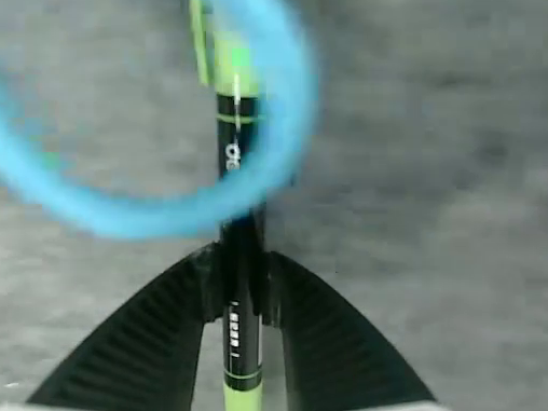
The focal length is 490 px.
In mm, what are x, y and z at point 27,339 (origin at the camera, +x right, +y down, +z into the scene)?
(-73, 40, 147)

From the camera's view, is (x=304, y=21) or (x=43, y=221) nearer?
(x=304, y=21)

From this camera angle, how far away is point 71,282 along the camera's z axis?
0.138 metres

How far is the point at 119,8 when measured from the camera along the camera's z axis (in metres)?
0.108

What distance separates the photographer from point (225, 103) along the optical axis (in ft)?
0.330

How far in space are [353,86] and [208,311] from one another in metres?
0.063

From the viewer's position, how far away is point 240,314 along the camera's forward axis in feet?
0.401

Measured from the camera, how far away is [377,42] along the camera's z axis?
0.109 m

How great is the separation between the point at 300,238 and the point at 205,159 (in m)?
0.033

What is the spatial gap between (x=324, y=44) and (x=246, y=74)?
0.023 m

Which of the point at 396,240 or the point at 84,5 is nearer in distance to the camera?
the point at 84,5

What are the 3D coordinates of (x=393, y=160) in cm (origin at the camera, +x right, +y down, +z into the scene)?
(3.0, -1.1, 12.0)

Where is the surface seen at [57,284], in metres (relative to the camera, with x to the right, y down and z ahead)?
(-0.061, 0.022, 0.139)

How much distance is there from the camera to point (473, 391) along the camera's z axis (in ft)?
0.485

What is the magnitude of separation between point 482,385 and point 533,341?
20 mm

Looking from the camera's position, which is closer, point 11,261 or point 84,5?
point 84,5

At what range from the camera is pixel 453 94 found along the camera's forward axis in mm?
113

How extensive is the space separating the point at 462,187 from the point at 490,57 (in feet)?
0.104

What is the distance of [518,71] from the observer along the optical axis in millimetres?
109

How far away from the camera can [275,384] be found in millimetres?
146
